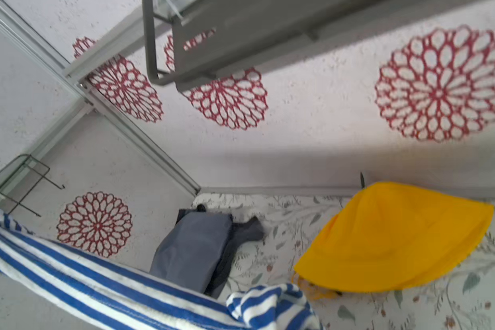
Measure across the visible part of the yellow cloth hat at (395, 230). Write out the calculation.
Actual size ~ 17.9 cm
Edges: (384, 290), (404, 184)
Apparent size = sqrt((404 - 384)**2 + (290 - 184)**2) = 108 px
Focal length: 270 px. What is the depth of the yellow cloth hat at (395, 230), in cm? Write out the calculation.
Depth = focal length * actual size / apparent size = 270 * 17.9 / 108 = 44.8 cm
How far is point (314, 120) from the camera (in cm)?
49.1
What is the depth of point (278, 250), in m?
0.577
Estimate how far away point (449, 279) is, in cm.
38.8
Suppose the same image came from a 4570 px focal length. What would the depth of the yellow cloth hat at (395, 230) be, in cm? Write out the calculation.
Depth = focal length * actual size / apparent size = 4570 * 17.9 / 108 = 757.4 cm
